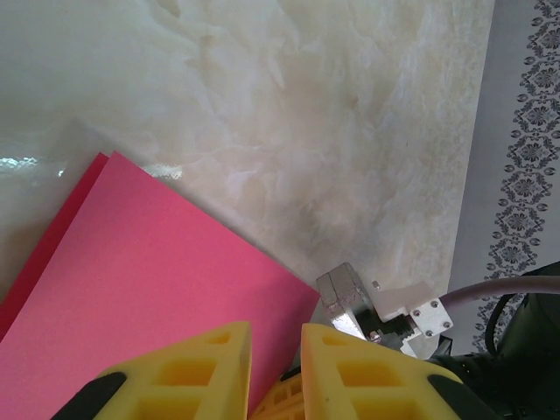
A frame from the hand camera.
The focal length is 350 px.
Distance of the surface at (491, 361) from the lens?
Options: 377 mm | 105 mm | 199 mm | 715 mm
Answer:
199 mm
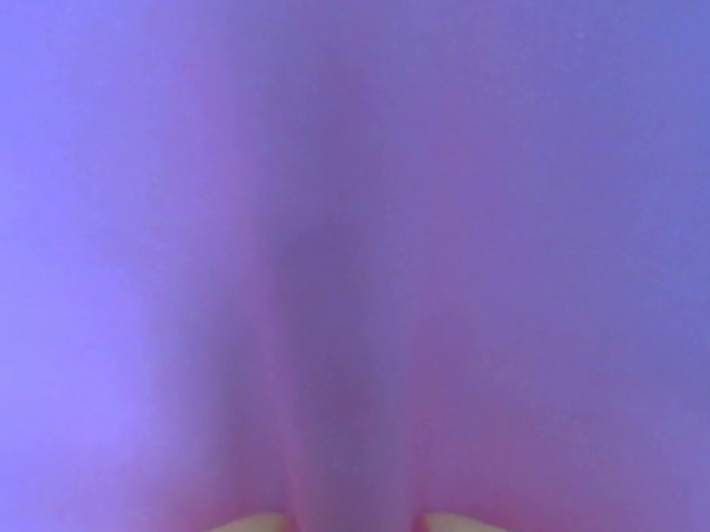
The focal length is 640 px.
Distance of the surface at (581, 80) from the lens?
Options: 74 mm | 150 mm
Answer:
74 mm
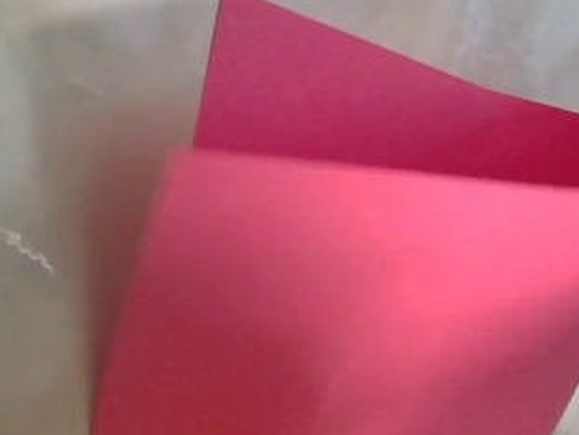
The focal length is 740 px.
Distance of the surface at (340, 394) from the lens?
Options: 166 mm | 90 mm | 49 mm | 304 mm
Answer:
90 mm
